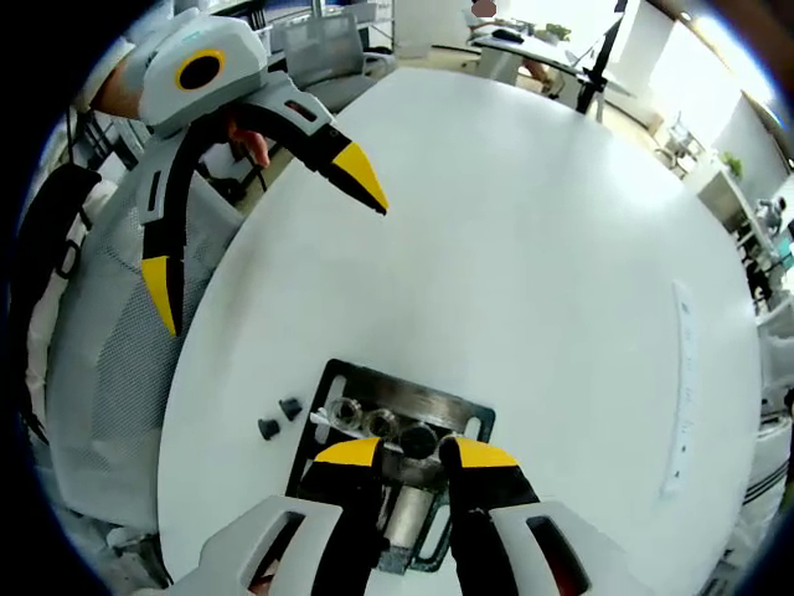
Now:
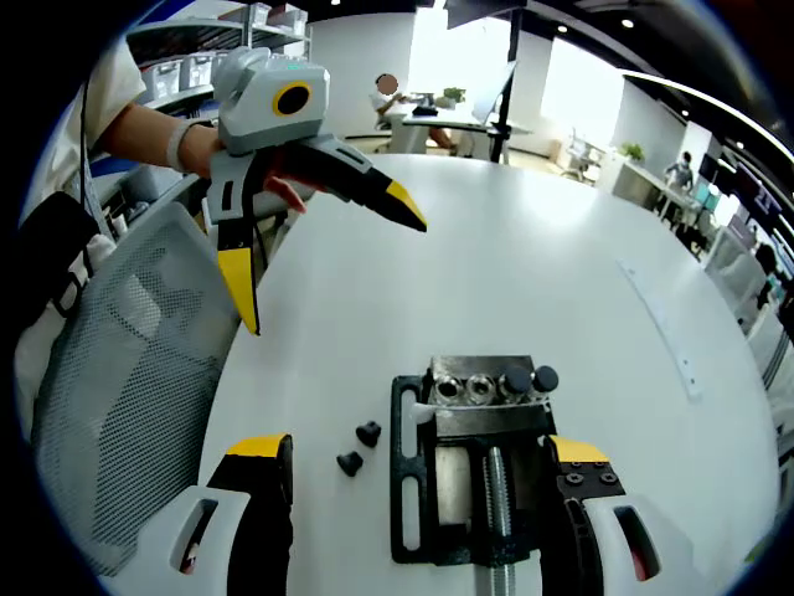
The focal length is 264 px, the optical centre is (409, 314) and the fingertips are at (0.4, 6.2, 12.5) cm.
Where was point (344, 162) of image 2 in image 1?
[289, 119]
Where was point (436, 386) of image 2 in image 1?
[337, 405]
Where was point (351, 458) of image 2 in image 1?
[268, 426]
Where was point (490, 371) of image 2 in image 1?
[409, 409]
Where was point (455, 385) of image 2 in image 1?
[355, 412]
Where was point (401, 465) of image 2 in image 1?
[311, 446]
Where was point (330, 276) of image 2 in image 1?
[313, 221]
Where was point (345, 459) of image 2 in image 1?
[264, 425]
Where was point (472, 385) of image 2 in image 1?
[373, 418]
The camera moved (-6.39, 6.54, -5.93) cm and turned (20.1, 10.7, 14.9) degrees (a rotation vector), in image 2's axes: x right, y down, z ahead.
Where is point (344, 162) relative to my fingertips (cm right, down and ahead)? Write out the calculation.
Same point in image 1: (289, 119)
Lens distortion: too large to triangulate
Depth by eye ~ 18.4 cm
Right of the camera ~ -5.3 cm
Down from the camera ~ -12.4 cm
From the fingertips = (right, down, depth) - fingertips = (-5.3, -12.4, 18.4) - (0.4, 6.2, 12.5) = (-5.7, -18.6, 5.9) cm
Is that point where the fingertips would close? no
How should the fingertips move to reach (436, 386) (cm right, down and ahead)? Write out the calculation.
Same point in image 1: (337, 405)
Lens distortion: small
Without the rotation = (337, 405) rotated by (-20.1, -10.7, -14.9) degrees = (305, 571)
Disparity in y = 571 - 386 = 185 px
Pixels from centre = 571 - 314 = 257 px
Depth = (focal length * move down - pixels from centre * move ahead) / disparity = (264 * 6.54 - 257 * (-5.93)) / 185 = (1726.56 - (-1524.01)) / 185 = 3250.57 / 185 = 17.6 cm
Right of the camera ~ 1.8 cm
Down from the camera ~ 5.0 cm
From the fingertips = (right, down, depth) - fingertips = (1.8, 5.0, 17.6) - (0.4, 6.2, 12.5) = (1.4, -1.2, 5.1) cm
Is that point where the fingertips would close? no
